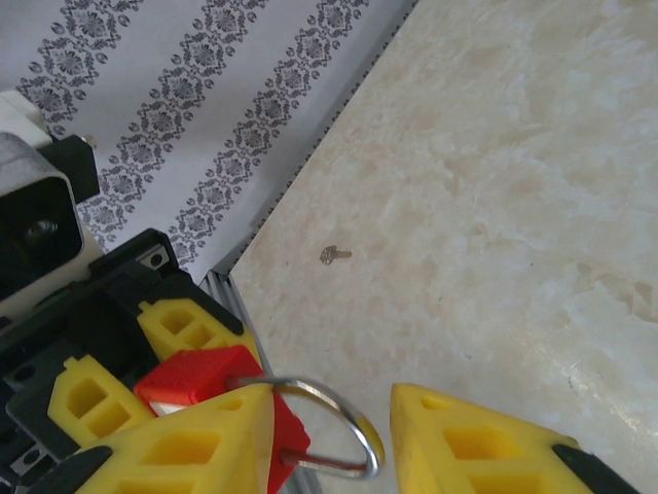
(1) Give the depth of the small key @ (334,254) relative to the camera. I need it in m. Return JSON.
Solution: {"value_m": 0.492}
(2) Ranking the surface at (13,365) and the surface at (536,409) by distance from the camera, which comes out farther? Return JSON.
Solution: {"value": "surface at (536,409)"}
(3) i need the depth for the surface at (28,243)
I need it in m. Return JSON.
Solution: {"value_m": 0.122}
(4) What's the distance to the surface at (205,410) from the camera position (m)? Return JSON.
Solution: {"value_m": 0.076}
(5) Let me know whether the surface at (154,404) is farther from the camera than 0.2 m. Return JSON.
Solution: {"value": false}
(6) Estimate depth: the surface at (43,182). I need it in m. Return JSON.
Solution: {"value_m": 0.113}
(7) Give me the depth of the surface at (403,449). I need it in m. Return JSON.
Solution: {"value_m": 0.080}
